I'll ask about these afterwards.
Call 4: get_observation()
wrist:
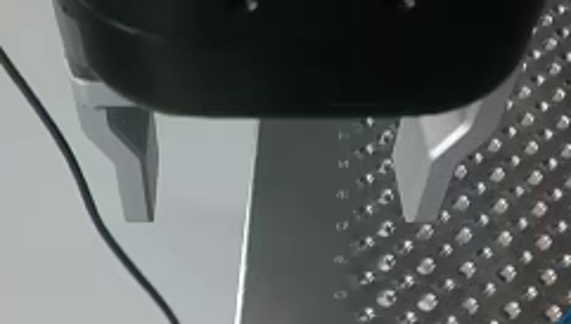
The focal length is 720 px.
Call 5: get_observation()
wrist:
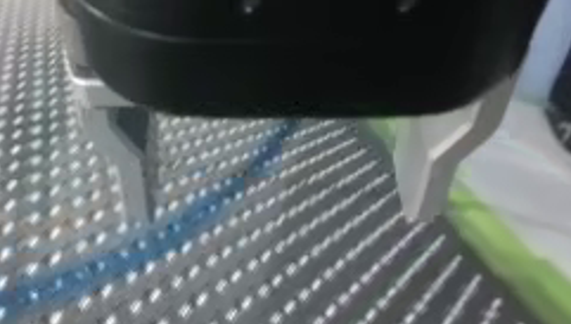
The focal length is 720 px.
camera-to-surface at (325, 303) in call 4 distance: 36.6 cm
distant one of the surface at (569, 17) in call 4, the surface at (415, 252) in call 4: the surface at (569, 17) in call 4
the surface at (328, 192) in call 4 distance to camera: 40.1 cm
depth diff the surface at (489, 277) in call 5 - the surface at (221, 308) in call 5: 10.2 cm
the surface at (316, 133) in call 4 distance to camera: 42.2 cm
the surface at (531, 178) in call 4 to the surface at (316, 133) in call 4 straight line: 12.2 cm
